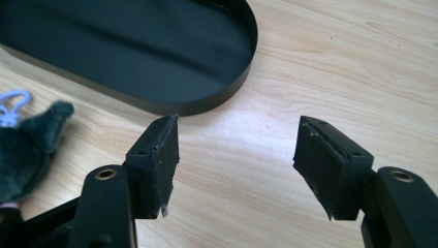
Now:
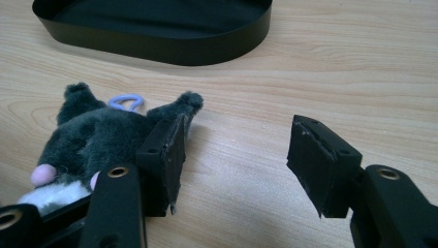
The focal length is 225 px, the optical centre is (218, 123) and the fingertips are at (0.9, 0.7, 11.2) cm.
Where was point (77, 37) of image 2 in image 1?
[35, 62]
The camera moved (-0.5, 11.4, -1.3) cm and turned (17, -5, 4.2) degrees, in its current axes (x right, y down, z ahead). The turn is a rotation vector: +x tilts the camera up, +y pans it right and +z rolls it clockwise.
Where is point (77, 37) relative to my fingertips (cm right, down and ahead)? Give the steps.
Match in image 1: (35, 62)
Lens distortion: small
Without the rotation = (35, 62) rotated by (-17, 5, -4.2) degrees = (68, 143)
Disparity in y = 143 - 37 = 106 px
Pixels from centre = 143 - 123 = 20 px
Depth = (focal length × move down - pixels from centre × move ahead) / disparity = (225 × 11.4 - 20 × (-1.3)) / 106 = (2565 - (-26)) / 106 = 2591 / 106 = 24.4 cm
Right of the camera = (x - centre x) × depth / focal length = (77 - 218) × 24.4 / 225 = -15.3 cm
Down from the camera = (y - centre y) × depth / focal length = (37 - 123) × 24.4 / 225 = -9.3 cm
Offset = (right, down, depth) - fingertips = (-15.3, -9.3, 24.4) - (0.9, 0.7, 11.2) = (-16.2, -10.0, 13.2) cm
Between the fingers? no
